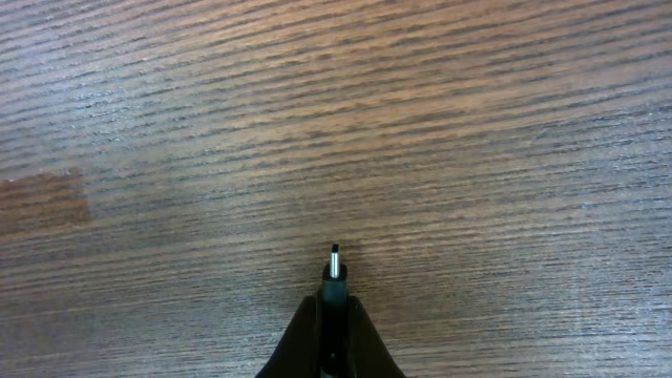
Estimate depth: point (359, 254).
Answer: Around 93 mm.
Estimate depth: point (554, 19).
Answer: Around 80 mm.
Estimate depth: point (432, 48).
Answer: Around 84 mm.
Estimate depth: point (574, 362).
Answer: Around 91 mm.
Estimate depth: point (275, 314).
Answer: Around 98 mm.
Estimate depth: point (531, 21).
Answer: Around 80 mm.
